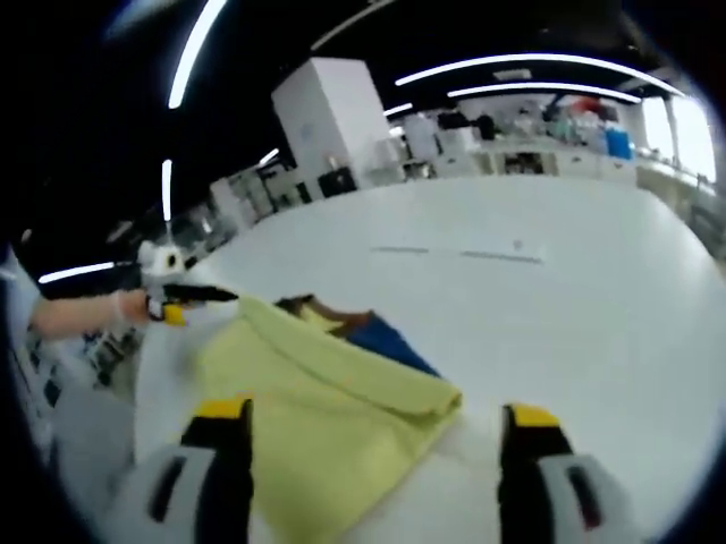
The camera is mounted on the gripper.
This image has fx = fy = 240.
Pixel (428, 227) is at a depth of 0.45m.
Seen from the camera, pixel (351, 101) lies further off than pixel (304, 277) by about 1.84m.
By my estimate, pixel (297, 107) is 2.28m from the camera.
The depth at pixel (427, 232) is 0.43m.
